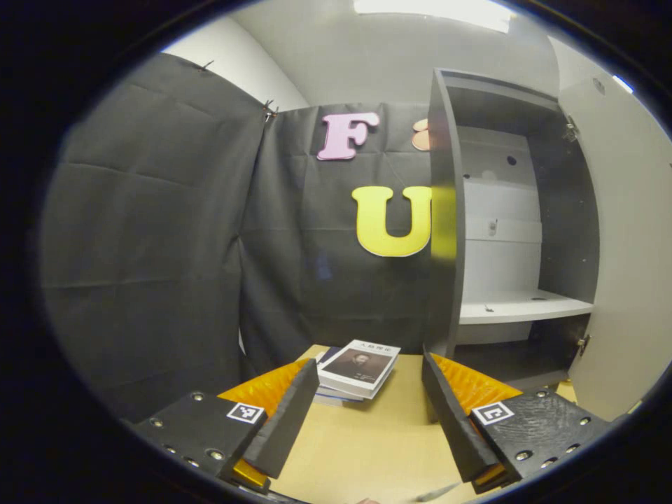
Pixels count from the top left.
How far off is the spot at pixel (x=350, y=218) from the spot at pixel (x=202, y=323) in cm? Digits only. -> 82
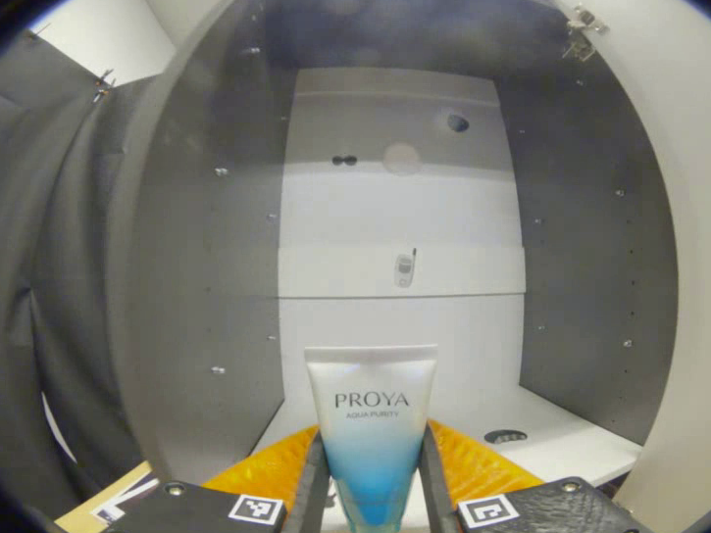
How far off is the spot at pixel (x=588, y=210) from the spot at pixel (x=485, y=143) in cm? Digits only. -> 26
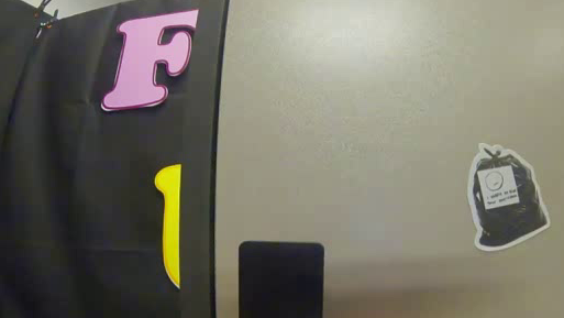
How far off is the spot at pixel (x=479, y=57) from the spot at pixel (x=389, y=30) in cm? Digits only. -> 5
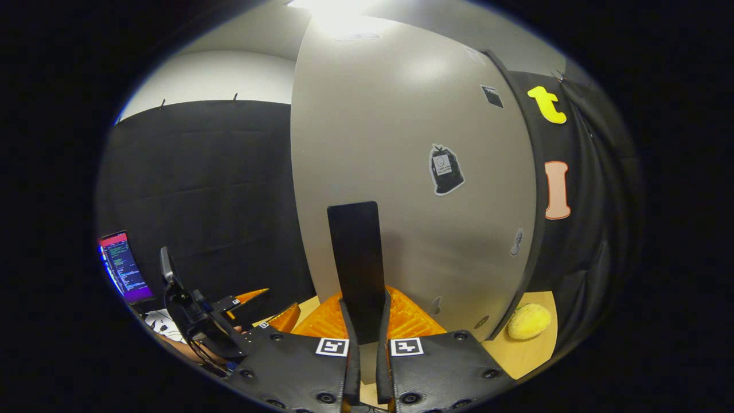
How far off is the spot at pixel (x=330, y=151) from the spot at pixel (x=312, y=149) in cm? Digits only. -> 2
